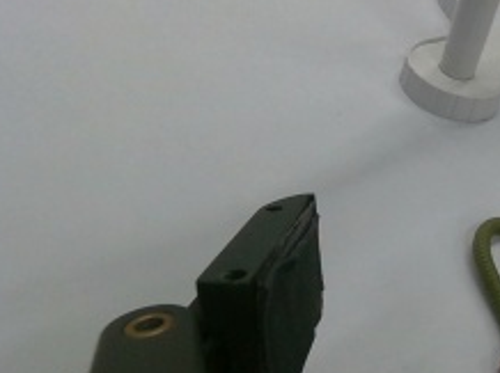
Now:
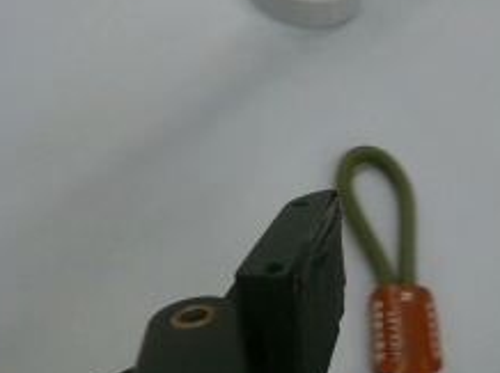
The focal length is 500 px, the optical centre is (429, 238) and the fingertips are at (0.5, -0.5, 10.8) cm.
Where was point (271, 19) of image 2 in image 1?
[423, 110]
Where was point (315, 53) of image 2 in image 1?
[458, 141]
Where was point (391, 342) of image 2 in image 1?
out of view
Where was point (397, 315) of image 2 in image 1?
out of view
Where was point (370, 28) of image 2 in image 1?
out of view
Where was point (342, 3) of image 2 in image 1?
[487, 102]
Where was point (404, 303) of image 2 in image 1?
out of view
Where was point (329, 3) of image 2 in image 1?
[476, 99]
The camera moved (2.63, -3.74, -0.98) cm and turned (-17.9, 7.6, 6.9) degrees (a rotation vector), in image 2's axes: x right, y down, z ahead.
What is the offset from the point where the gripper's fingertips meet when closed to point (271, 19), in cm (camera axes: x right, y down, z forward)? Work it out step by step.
Match in image 1: (423, 110)
Lens distortion: small
With the camera's turn undone = (423, 110) rotated by (17.9, -7.6, -6.9) degrees = (322, -74)
Disparity in y = -74 - 19 = -93 px
Pixels from centre = -74 - 238 = -312 px
Depth = (focal length * move down - pixels from centre * move ahead) / disparity = (500 * (-3.74) - (-312) * (-0.98)) / (-93) = (-1870 - 305.76) / (-93) = -2175.76 / (-93) = 23.4 cm
Right of the camera ≈ -7.4 cm
Down from the camera ≈ -10.4 cm
From the fingertips = (right, down, depth) - fingertips = (-7.4, -10.4, 23.4) - (0.5, -0.5, 10.8) = (-7.9, -9.9, 12.6) cm
Between the fingers? no
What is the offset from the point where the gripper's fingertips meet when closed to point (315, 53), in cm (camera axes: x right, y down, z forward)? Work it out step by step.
Match in image 1: (458, 141)
Lens distortion: small
With the camera's turn undone = (458, 141) rotated by (17.9, -7.6, -6.9) degrees = (367, -37)
Disparity in y = -37 - 53 = -90 px
Pixels from centre = -37 - 238 = -275 px
Depth = (focal length * move down - pixels from centre * move ahead) / disparity = (500 * (-3.74) - (-275) * (-0.98)) / (-90) = (-1870 - 269.5) / (-90) = -2139.5 / (-90) = 23.8 cm
Right of the camera = (x - centre x) * depth / focal length = (315 - 429) * 23.8 / 500 = -5.4 cm
Down from the camera = (y - centre y) * depth / focal length = (53 - 238) * 23.8 / 500 = -8.8 cm
From the fingertips = (right, down, depth) - fingertips = (-5.4, -8.8, 23.8) - (0.5, -0.5, 10.8) = (-5.9, -8.3, 13.0) cm
Between the fingers? no
